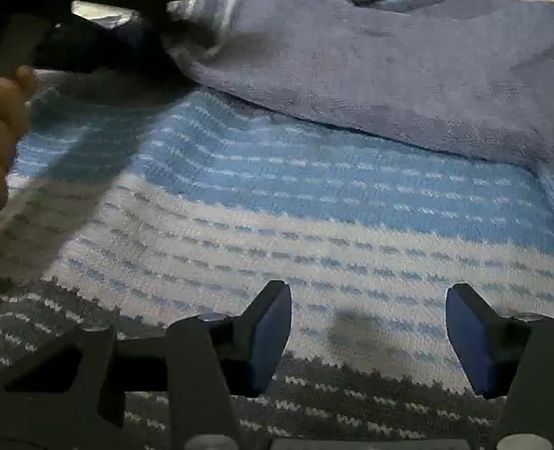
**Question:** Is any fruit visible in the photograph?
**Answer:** No, there is no fruit visible in the photograph.

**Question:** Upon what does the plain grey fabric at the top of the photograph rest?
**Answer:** On a striped knit fabric

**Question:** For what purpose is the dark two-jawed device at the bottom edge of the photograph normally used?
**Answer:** Gripping and holding objects

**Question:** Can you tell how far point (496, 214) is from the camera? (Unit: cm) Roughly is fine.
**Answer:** about 21 centimeters

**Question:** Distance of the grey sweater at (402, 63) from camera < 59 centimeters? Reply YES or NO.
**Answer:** YES

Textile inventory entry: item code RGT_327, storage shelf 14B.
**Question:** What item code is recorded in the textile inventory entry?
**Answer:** RGT_327

